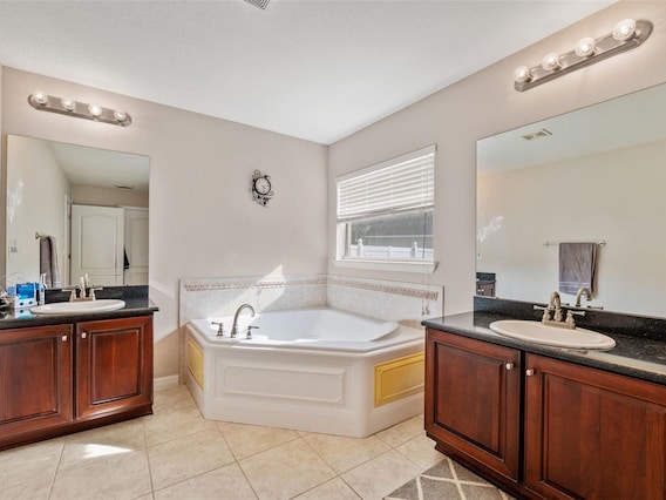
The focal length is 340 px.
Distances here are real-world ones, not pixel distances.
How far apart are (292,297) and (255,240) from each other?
29.5 inches

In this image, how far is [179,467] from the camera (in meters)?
1.93

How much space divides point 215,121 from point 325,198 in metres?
1.42

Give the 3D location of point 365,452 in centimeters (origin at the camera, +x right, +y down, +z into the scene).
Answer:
(20, 123, 209)

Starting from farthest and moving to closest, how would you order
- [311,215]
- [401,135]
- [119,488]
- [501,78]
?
1. [311,215]
2. [401,135]
3. [501,78]
4. [119,488]

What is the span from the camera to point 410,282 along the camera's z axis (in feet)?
9.65

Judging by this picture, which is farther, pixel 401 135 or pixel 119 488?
pixel 401 135

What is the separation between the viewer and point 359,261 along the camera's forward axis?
11.6ft

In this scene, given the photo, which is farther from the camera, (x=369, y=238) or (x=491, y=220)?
(x=369, y=238)

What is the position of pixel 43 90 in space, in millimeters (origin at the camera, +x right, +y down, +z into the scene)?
(-2160, -1188, 2583)

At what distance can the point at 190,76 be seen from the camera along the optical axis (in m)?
2.53

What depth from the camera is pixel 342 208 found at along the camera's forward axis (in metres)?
3.84

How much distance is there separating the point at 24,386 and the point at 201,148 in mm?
2194

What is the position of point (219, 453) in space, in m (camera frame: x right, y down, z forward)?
(-0.68, 1.22, 2.06)

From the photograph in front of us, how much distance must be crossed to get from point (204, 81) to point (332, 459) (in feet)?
9.01

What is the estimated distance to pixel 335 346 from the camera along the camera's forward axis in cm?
230

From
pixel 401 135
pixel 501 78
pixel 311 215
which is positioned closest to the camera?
pixel 501 78

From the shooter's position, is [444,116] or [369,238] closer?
[444,116]

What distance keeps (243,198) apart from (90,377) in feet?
6.32

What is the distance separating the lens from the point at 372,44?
212 centimetres

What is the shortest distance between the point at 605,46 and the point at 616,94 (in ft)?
0.84

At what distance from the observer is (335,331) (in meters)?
3.53

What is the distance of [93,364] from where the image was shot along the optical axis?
2282mm
